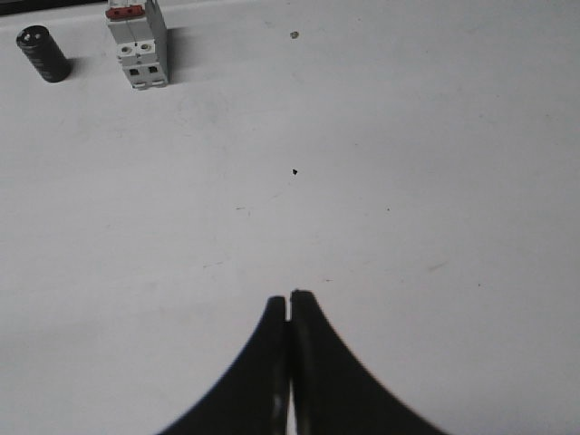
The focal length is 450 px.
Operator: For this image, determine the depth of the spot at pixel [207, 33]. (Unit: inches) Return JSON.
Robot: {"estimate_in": 18.6}
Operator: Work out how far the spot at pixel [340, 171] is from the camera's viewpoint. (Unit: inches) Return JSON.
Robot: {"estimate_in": 15.1}
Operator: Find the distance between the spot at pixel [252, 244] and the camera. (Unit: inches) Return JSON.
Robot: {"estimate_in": 14.0}
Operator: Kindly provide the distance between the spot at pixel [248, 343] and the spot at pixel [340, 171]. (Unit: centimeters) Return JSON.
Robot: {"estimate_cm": 30.5}
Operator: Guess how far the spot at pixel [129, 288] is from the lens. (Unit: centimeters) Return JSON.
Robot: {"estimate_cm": 34.4}
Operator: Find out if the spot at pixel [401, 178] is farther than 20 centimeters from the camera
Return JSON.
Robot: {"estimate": true}
